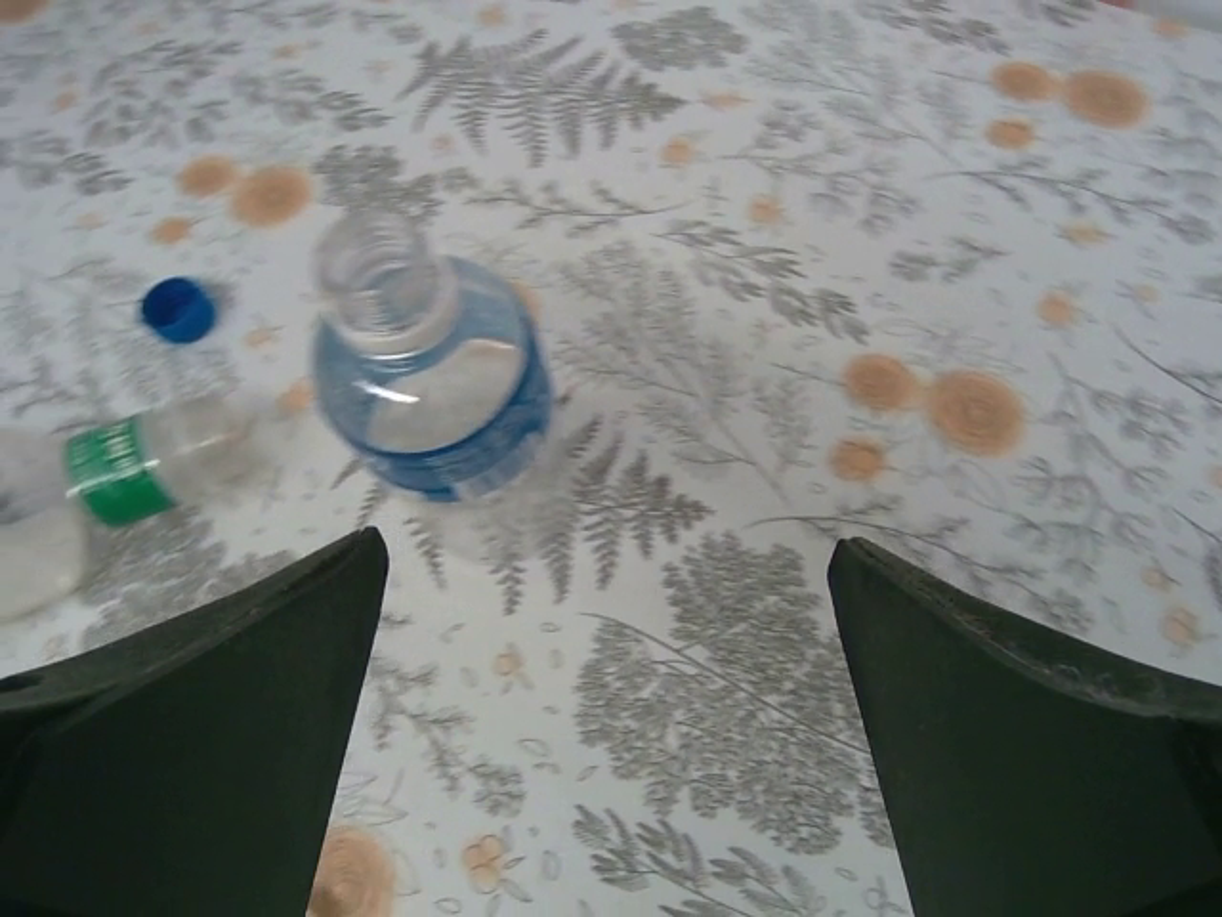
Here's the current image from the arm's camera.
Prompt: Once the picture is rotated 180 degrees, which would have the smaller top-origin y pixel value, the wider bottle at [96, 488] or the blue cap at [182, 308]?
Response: the wider bottle

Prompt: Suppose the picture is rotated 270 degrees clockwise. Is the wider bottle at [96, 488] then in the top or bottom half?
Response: bottom

